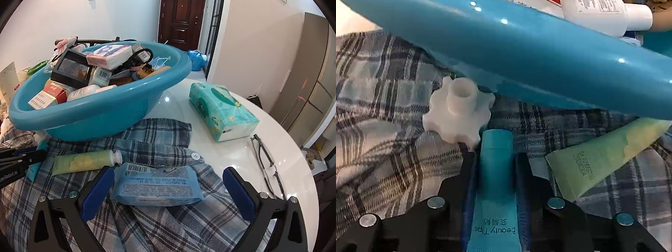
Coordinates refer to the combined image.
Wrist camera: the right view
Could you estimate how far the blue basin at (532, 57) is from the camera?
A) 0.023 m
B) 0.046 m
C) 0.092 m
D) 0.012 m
B
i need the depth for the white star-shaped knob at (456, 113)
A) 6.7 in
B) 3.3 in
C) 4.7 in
C
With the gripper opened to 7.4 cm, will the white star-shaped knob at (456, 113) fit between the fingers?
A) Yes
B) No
A
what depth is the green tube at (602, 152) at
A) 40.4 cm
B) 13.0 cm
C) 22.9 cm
B
